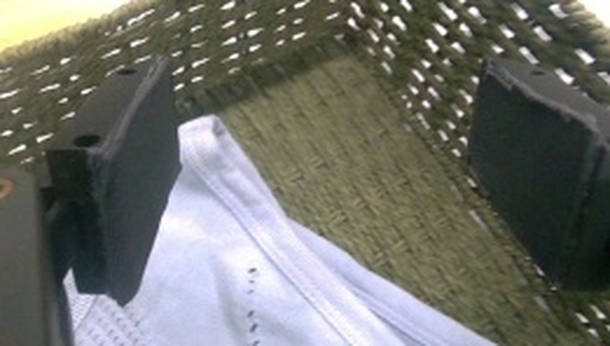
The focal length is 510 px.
Compare the spot at pixel [501, 99] with the spot at pixel [206, 323]: which one is closer to the camera?
=> Weighing the spot at pixel [501, 99] against the spot at pixel [206, 323] for camera distance, the nearer is the spot at pixel [501, 99].
Compare the spot at pixel [106, 286] with the spot at pixel [347, 120]: which one is closer to the camera?
=> Weighing the spot at pixel [106, 286] against the spot at pixel [347, 120] for camera distance, the nearer is the spot at pixel [106, 286].
Compare the spot at pixel [333, 101] with the spot at pixel [487, 106]: which one is closer to the camera?
=> Weighing the spot at pixel [333, 101] against the spot at pixel [487, 106] for camera distance, the nearer is the spot at pixel [487, 106].
Tell me the distance from the viewpoint to the spot at pixel [344, 183]. A rough figure will do.
=> The distance between the lens and the spot at pixel [344, 183] is 0.24 m.
Let me check the distance from the spot at pixel [344, 183] to the spot at pixel [501, 99]. A rough figure will do.
=> The Euclidean distance from the spot at pixel [344, 183] to the spot at pixel [501, 99] measures 0.14 m.
Give an estimate of the distance between the spot at pixel [487, 106] and the spot at pixel [106, 286]. A rough figure will do.
=> The segment joining the spot at pixel [487, 106] and the spot at pixel [106, 286] has a length of 0.08 m.
